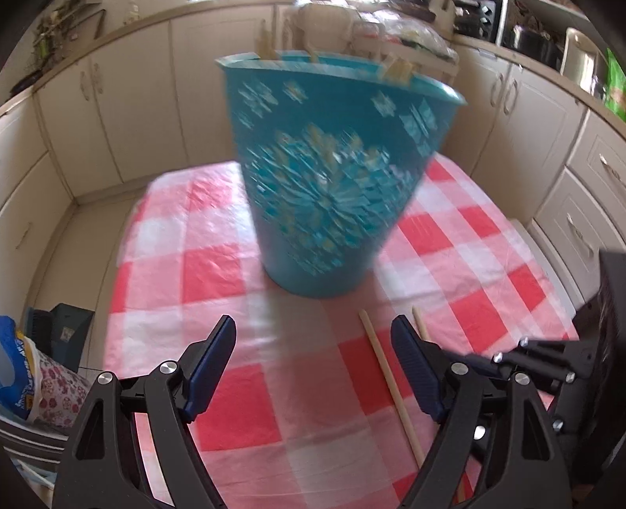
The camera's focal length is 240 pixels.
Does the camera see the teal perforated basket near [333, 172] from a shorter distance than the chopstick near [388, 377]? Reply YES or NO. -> YES
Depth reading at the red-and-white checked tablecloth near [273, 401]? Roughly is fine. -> 14 centimetres or so.
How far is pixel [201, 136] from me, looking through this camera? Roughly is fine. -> The depth is 83 centimetres.
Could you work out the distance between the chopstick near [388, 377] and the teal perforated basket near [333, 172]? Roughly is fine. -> Roughly 14 centimetres in a straight line.
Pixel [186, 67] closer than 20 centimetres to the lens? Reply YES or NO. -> NO
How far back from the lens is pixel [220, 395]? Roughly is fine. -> I'd say 13 centimetres.
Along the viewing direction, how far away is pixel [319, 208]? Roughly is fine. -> Depth: 11 centimetres.
